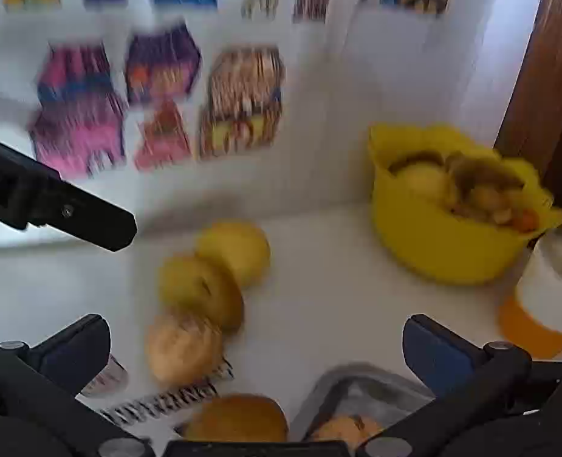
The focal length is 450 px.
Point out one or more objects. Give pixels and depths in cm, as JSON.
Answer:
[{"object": "yellow bowl", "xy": [446, 240], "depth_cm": 37.0}, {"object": "orange-and-white jar", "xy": [549, 295], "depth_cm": 32.1}, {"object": "tray", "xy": [361, 392], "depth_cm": 30.4}]

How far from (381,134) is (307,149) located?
3.40 inches

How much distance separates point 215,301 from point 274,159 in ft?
0.536

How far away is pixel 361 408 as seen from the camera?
0.296m

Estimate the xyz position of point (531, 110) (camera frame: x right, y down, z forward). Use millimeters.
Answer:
(278, -126, 436)

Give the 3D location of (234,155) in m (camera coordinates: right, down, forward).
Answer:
(-0.040, -0.063, 0.388)

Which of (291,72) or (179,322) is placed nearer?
(179,322)

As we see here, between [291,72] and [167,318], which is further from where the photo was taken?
[291,72]

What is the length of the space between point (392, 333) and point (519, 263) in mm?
213

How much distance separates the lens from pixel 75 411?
6.3cm

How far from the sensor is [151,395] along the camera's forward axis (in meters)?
0.275

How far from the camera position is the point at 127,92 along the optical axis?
304mm

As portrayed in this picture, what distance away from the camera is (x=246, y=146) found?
38.9 cm

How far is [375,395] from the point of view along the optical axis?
0.303 metres

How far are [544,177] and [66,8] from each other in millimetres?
492

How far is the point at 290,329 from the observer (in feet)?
1.144

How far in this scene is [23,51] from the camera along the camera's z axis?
0.251m

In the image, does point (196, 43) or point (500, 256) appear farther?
point (500, 256)
